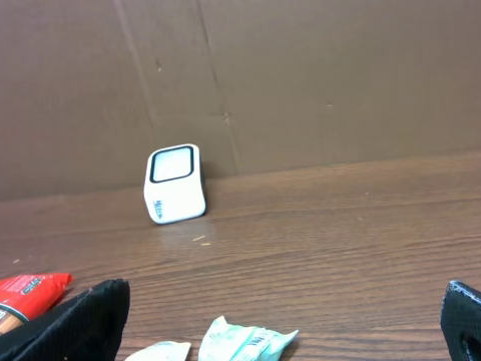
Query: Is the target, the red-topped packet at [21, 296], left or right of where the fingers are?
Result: left
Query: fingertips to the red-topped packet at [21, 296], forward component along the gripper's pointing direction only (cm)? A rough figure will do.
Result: 20
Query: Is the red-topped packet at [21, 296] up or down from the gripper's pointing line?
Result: down
